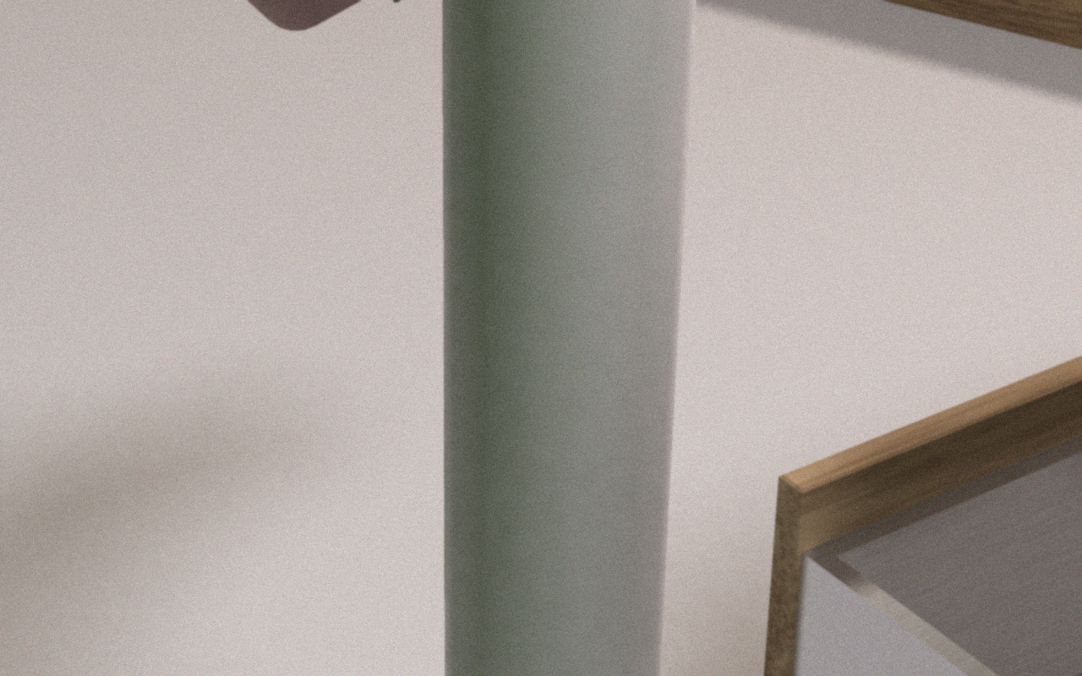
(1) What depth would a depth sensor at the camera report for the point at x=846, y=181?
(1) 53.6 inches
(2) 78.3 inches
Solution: 1
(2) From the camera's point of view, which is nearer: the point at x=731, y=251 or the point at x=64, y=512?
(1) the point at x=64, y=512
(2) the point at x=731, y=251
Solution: 1
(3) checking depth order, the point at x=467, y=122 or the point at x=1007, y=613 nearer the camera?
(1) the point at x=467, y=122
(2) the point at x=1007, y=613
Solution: 1
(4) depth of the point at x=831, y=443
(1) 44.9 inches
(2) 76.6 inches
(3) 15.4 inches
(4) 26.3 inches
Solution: 1
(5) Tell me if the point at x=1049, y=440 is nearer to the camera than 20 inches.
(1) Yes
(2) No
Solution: 2
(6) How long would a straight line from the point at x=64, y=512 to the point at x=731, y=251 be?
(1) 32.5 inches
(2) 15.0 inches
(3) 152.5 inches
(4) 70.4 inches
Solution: 2
